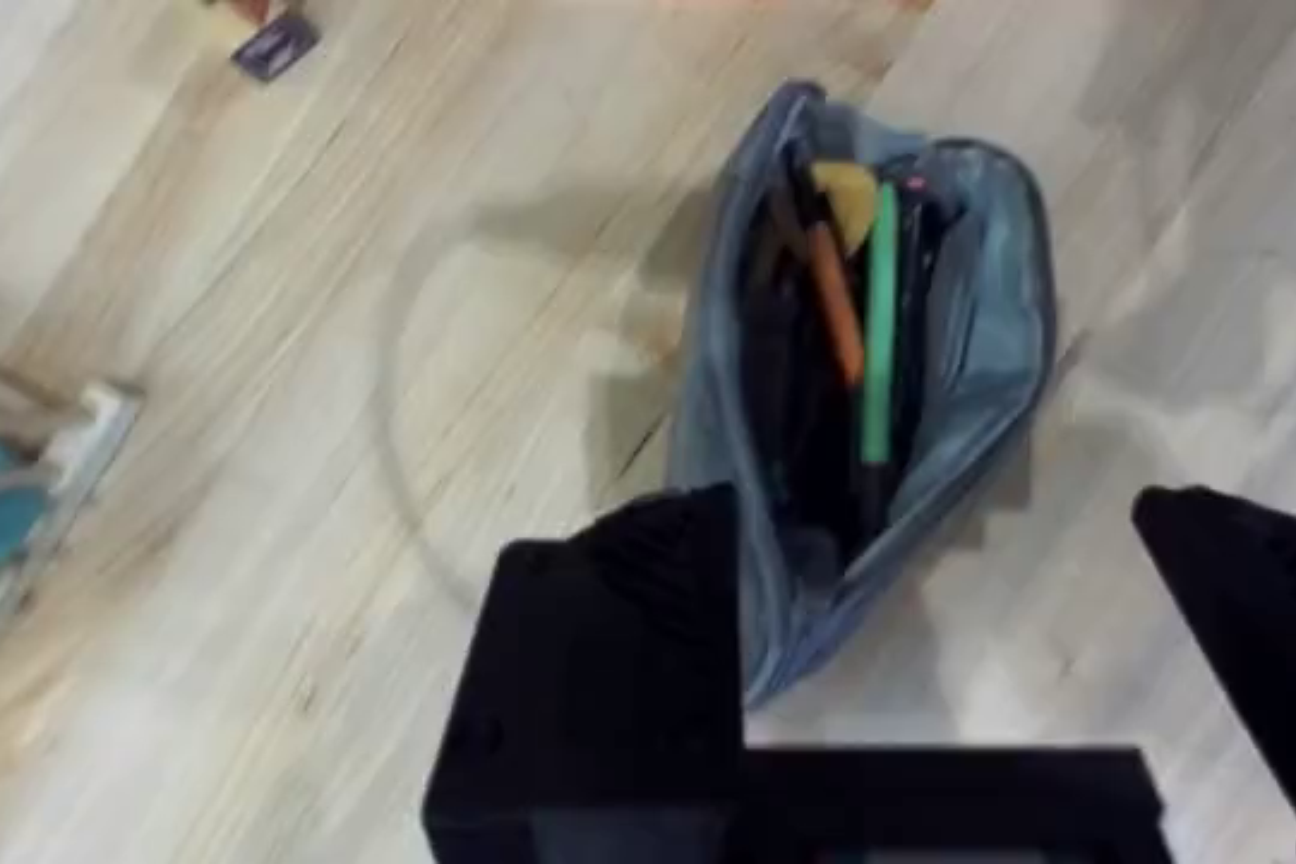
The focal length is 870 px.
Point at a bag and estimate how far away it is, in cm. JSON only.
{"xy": [810, 591], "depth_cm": 28.0}
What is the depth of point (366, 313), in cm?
35.5
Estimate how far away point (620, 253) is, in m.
0.361
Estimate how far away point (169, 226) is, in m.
0.347
